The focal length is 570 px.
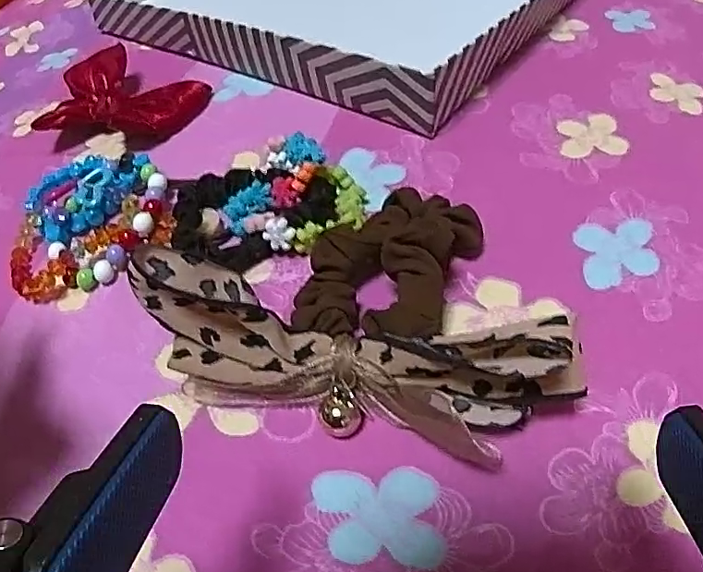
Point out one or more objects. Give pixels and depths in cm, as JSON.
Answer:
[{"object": "striped box tray", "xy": [312, 65], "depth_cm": 27.9}, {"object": "brown scrunchie", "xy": [395, 260], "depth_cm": 19.4}, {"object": "leopard-print bow", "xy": [368, 347], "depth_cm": 17.8}, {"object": "red bow", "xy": [120, 103], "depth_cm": 29.8}]

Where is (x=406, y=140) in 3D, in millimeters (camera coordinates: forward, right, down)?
(269, 26, -70)

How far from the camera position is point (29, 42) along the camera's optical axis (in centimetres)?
42.4

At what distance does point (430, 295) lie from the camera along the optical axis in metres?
0.188

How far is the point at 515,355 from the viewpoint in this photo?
0.501 feet

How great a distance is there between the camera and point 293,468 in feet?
0.582

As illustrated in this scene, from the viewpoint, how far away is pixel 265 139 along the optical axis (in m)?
0.285

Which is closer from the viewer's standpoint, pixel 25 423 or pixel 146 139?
pixel 25 423

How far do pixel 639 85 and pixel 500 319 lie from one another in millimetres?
185

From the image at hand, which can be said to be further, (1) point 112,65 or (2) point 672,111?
(1) point 112,65

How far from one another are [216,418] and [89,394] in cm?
5.7

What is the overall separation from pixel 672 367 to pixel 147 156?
0.817ft

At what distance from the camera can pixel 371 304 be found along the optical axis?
0.699ft

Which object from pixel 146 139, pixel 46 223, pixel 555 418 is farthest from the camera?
pixel 146 139

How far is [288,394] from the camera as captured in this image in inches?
7.26

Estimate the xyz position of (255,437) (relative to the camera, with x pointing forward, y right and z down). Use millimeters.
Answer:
(186, -33, 51)

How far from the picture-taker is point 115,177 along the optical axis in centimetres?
26.2

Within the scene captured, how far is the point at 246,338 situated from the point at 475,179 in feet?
0.420
